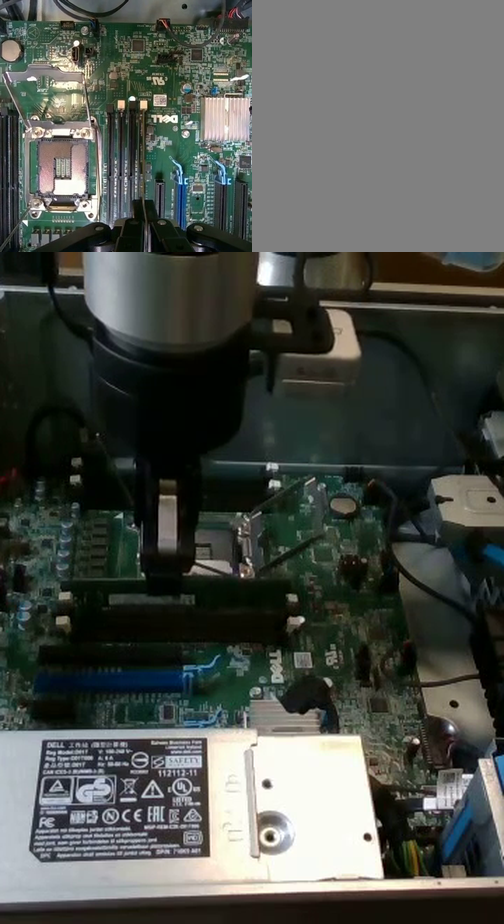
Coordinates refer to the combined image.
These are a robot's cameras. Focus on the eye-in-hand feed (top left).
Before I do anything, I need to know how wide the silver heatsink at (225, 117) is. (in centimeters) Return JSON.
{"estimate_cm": 4.5}
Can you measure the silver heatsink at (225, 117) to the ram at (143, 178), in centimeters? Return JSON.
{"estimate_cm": 9.8}
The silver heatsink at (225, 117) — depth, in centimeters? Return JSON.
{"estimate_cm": 19.7}
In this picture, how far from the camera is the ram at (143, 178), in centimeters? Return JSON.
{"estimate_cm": 20.2}
